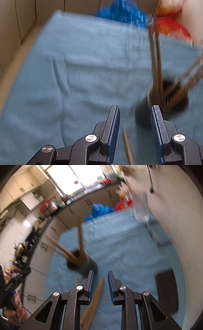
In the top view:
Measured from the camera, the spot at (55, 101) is 31.2cm away.
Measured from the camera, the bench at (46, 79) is 33.8cm away.
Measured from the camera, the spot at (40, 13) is 143.9cm away.
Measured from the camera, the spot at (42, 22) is 153.3cm away.
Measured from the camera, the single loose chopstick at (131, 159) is 25.9cm away.
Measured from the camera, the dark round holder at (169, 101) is 26.5cm away.
